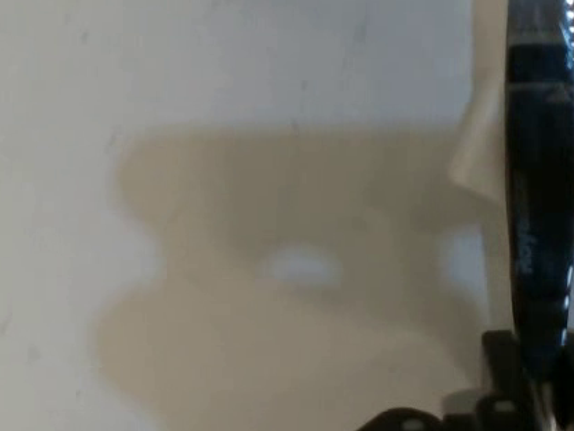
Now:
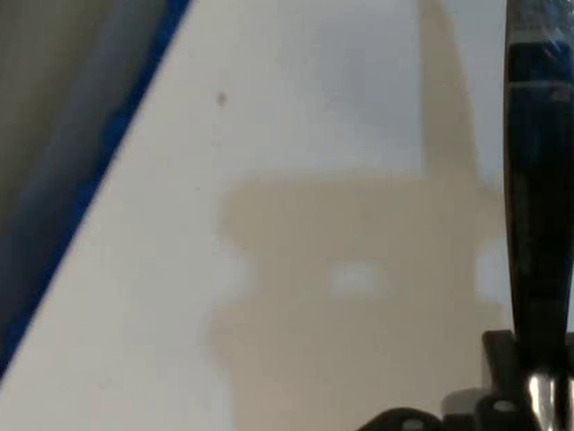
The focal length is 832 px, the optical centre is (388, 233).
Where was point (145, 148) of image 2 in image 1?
out of view
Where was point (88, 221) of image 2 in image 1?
out of view
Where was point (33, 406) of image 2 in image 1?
out of view
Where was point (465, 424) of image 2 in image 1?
on the gripper
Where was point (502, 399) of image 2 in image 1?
on the gripper
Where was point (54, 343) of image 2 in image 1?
out of view
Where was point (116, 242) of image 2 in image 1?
out of view
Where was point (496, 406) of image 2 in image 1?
on the gripper
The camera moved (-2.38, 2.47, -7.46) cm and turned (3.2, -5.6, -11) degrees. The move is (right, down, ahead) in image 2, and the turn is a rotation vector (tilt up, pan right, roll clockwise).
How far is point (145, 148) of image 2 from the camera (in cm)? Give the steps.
Same point in image 1: out of view, so can't triangulate
Depth ≈ 30.9 cm
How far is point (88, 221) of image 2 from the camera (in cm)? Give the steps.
Same point in image 1: out of view, so can't triangulate
Depth ≈ 31.4 cm
